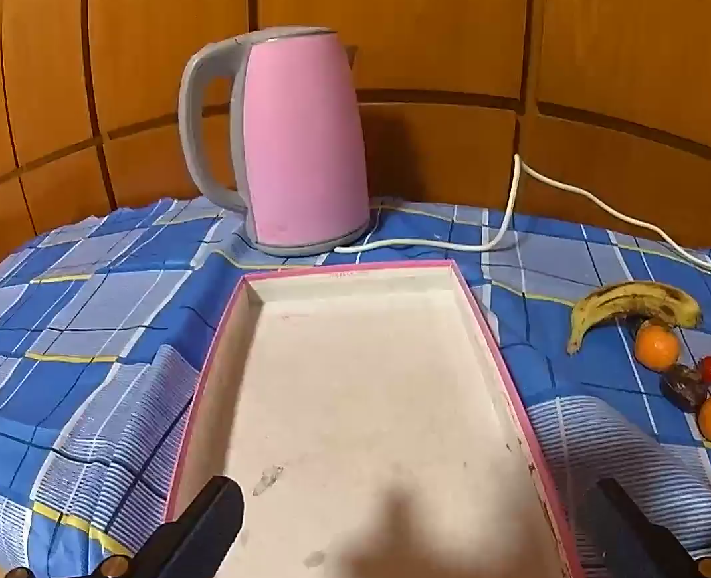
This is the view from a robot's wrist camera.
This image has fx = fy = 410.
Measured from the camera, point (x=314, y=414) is 24.8 centimeters away.
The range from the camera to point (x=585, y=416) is 20.4 centimeters.
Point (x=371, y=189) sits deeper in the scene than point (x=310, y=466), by 37.8 centimeters.
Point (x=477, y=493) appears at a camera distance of 18.9 centimeters.
